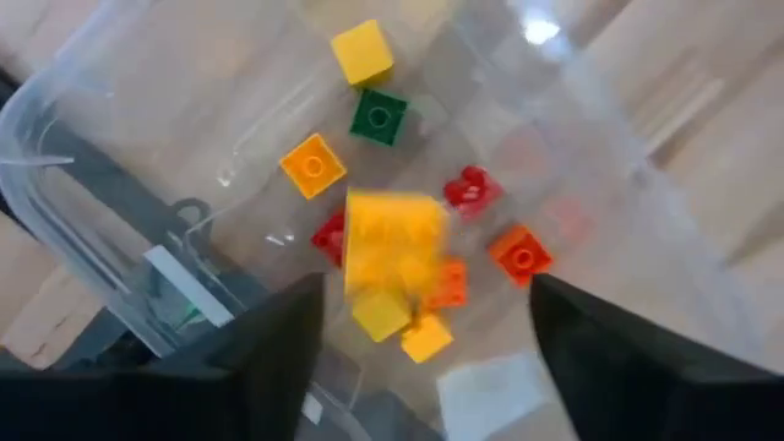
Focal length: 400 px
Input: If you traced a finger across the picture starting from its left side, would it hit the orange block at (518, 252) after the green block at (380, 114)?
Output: Yes.
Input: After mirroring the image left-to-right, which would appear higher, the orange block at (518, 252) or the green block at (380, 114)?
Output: The green block.
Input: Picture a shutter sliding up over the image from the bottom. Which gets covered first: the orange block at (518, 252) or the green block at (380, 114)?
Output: The orange block.
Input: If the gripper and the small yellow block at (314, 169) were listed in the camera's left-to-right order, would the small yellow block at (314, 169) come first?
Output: Yes.
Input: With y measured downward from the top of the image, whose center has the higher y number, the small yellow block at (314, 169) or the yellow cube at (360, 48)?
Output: The small yellow block.
